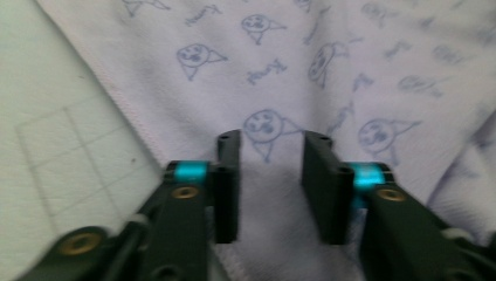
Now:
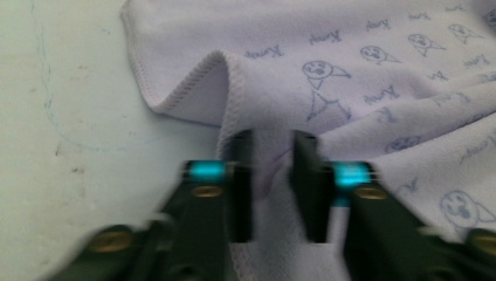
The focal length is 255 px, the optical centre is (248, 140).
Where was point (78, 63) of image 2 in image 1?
out of view
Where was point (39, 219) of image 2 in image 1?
out of view
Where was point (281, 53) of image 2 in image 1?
out of view
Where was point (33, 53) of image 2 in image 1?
out of view
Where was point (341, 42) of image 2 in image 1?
out of view
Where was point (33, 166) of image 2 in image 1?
out of view
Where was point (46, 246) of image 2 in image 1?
out of view
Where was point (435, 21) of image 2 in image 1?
out of view
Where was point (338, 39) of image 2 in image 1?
out of view
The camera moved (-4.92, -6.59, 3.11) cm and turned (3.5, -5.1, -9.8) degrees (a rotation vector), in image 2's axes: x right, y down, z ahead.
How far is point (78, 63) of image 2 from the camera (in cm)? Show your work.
Match in image 1: out of view, so can't triangulate
Depth by eye ≈ 14.3 cm
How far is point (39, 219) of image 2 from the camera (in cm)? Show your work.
Match in image 1: out of view, so can't triangulate
Depth by eye ≈ 9.7 cm
